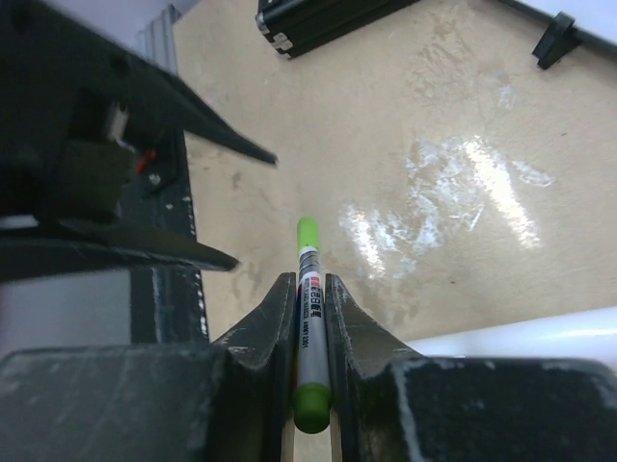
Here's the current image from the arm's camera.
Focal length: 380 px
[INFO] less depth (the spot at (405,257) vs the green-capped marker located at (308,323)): The green-capped marker located at (308,323)
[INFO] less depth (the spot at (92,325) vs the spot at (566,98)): The spot at (566,98)
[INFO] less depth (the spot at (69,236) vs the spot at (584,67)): The spot at (69,236)
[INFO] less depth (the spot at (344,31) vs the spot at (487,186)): The spot at (487,186)
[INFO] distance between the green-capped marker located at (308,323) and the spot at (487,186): 23.2 centimeters
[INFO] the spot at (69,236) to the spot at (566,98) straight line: 33.4 centimeters
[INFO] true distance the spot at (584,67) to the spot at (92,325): 58.1 centimeters
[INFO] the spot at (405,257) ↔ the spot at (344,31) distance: 27.4 centimeters
